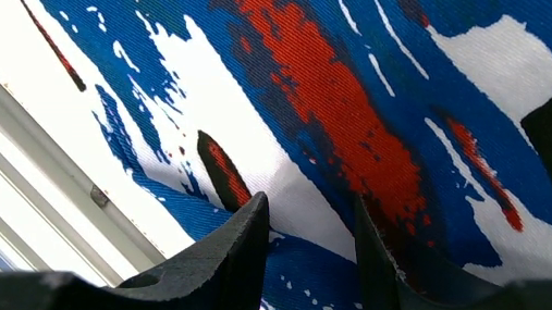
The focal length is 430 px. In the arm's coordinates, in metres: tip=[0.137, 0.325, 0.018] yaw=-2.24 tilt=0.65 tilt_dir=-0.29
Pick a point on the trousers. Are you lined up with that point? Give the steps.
Trousers: at (347, 56)
Going straight down, the gripper lands at: (313, 200)
Error right in the image ≈ 0.012 m
Error up in the image ≈ 0.051 m
Image right, in the arm's axes = (cos(yaw), sin(yaw)) = (cos(-2.24), sin(-2.24)) = (-0.620, -0.784)
Image up, in the arm's axes = (-sin(yaw), cos(yaw)) = (0.784, -0.620)
Move = error right × image right + error up × image up = 0.012 × (-0.620, -0.784) + 0.051 × (0.784, -0.620) = (0.033, -0.041) m
Target = tip + move = (0.137, 0.325) + (0.033, -0.041) = (0.170, 0.284) m
Distance to move = √(0.033² + (-0.041)²) = 0.053 m
Lined up (within 0.02 m)? 0.053 ≥ 0.02, so no
